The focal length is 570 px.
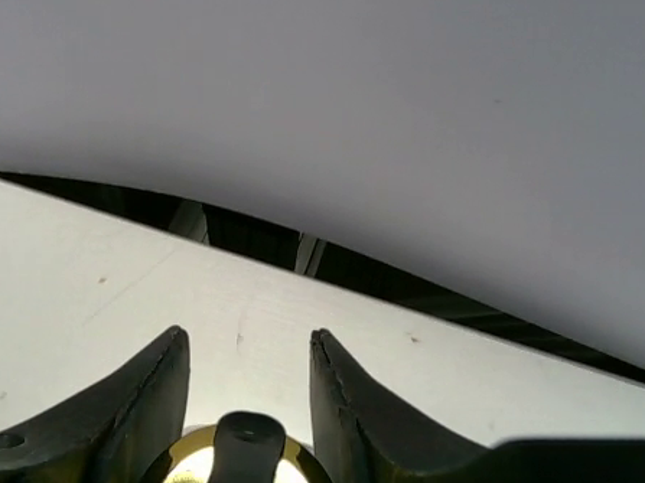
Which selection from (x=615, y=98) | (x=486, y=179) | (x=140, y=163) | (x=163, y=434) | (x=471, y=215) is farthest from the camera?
(x=140, y=163)

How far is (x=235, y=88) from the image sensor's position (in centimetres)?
35.9

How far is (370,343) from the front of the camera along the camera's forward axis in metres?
0.436

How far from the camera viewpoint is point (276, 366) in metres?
0.416

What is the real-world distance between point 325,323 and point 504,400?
144 millimetres

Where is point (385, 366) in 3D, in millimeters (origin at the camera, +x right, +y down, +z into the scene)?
(47, 95, 427)

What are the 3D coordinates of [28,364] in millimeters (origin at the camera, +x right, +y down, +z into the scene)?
(-217, 90, 394)

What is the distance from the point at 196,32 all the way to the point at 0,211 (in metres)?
0.260

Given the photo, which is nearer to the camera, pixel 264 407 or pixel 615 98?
pixel 615 98

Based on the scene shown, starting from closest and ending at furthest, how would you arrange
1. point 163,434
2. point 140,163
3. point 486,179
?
point 163,434 → point 486,179 → point 140,163

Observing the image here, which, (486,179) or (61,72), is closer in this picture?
(486,179)

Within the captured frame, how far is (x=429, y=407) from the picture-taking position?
414 mm

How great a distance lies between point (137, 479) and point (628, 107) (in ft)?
0.937

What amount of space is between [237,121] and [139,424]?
322 mm

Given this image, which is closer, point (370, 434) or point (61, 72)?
point (370, 434)

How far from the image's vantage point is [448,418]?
1.348ft

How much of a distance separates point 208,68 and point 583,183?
0.230m

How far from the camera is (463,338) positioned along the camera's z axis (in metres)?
0.450

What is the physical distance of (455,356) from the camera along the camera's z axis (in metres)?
0.439

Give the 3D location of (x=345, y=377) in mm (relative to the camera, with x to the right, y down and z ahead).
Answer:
(4, 25, 104)

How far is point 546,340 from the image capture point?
46.8 centimetres

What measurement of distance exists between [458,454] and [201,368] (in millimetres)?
363

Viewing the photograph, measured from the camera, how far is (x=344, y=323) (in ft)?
1.452
